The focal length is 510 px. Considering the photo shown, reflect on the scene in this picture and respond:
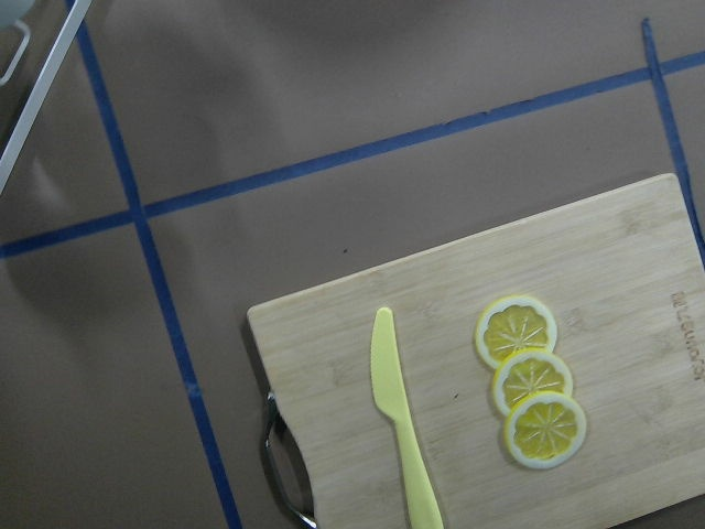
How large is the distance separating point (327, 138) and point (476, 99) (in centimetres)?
11.5

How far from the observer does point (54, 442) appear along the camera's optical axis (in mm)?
373

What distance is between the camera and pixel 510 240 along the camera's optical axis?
0.376m

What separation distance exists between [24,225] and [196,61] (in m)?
0.173

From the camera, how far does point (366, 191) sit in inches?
15.08

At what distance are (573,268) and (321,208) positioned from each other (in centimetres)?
19.1

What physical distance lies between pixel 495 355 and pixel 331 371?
12.1 cm

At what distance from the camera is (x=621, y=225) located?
37.8cm

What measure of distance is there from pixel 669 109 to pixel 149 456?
1.543ft

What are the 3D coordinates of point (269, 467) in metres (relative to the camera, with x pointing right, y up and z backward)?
(-0.062, -0.149, -0.382)

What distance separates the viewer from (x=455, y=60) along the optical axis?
38.4 cm

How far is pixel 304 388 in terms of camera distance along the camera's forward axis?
0.370m

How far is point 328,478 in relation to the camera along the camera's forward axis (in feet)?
1.222

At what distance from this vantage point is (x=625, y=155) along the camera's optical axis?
389 millimetres

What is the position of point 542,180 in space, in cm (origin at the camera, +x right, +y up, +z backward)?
(14.3, 6.6, -38.7)

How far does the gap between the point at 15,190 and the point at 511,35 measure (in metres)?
0.382

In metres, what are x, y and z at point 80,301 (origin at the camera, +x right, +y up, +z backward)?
(-0.198, -0.025, -0.374)

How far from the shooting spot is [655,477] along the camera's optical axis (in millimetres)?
386
